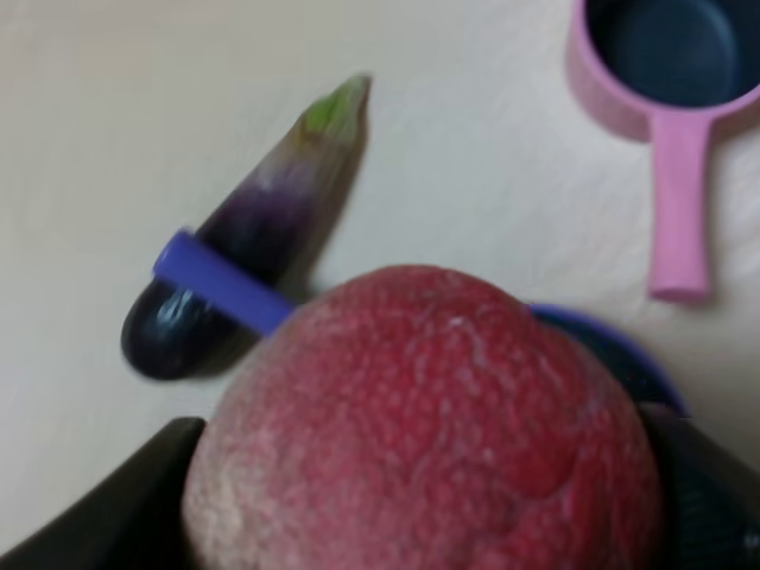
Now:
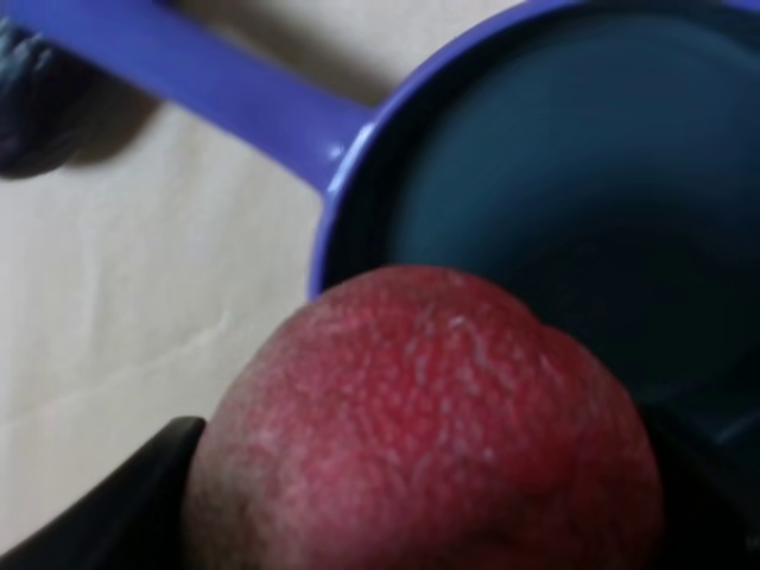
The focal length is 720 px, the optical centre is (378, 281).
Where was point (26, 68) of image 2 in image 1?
[197, 320]
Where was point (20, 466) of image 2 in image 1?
out of view
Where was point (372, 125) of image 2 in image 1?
hidden
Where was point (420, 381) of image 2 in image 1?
moved
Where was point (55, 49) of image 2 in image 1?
[216, 311]
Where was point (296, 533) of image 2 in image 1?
moved
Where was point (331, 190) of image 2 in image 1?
hidden
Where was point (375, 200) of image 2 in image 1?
hidden
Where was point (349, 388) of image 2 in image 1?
moved
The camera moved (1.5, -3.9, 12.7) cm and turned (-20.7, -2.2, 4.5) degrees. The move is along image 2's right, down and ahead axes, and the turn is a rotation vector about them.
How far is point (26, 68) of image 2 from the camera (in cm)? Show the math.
Same point in image 1: (197, 320)
Lens distortion: small
Without the rotation = (197, 320) rotated by (20.7, 2.2, -4.5) degrees = (212, 68)
Disparity in x = 212 − 26 = 186 px
Pixels from centre = 212 − 378 = -166 px
Depth = (focal length × move right − pixels from centre × move ahead) ÷ disparity = (720 × 1.5 − (-166) × 12.7) ÷ 186 = (1080 − (-2108.2)) ÷ 186 = 3188.2 ÷ 186 = 17.1 cm
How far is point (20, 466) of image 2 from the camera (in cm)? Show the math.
Same point in image 1: out of view, so can't triangulate
Depth by eye ≈ 25.3 cm
